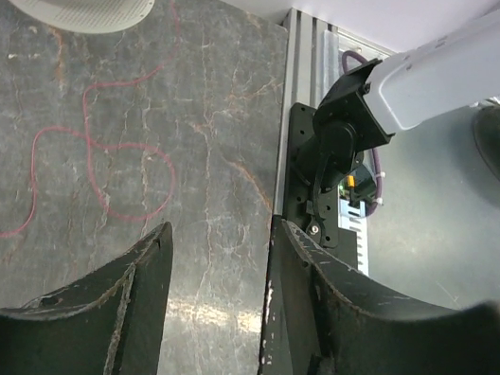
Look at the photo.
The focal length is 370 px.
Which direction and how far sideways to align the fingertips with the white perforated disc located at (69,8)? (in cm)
left 19.5 cm
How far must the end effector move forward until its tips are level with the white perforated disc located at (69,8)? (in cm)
38.2 cm
